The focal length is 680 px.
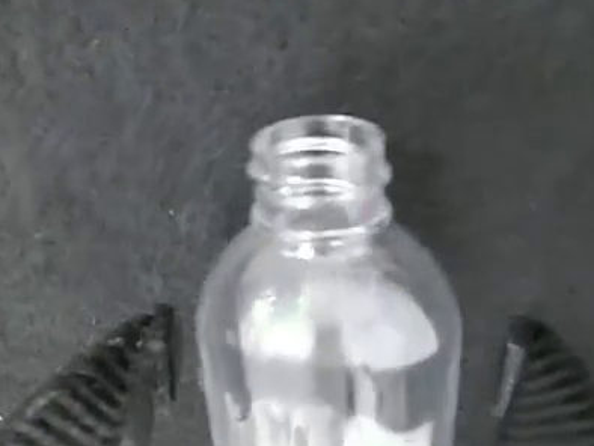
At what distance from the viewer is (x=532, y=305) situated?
0.443 feet

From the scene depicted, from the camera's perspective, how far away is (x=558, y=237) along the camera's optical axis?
12.9 cm

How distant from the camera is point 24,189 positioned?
120 mm

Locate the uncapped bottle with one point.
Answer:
[329,383]

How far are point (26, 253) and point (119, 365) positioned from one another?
0.034 meters

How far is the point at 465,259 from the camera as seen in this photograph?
131 mm

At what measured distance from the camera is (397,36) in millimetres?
111

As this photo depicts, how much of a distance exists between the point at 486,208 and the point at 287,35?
0.047 m

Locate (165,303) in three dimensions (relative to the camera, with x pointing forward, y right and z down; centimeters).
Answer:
(13.2, -2.6, 1.6)

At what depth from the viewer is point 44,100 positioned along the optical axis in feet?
0.369

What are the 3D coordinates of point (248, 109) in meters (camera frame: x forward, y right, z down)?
(0.115, -0.008, -0.019)

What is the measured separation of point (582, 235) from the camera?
128 millimetres

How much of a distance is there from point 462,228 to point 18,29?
8.3 cm

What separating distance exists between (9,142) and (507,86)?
0.084 m

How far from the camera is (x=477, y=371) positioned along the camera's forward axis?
0.143 m
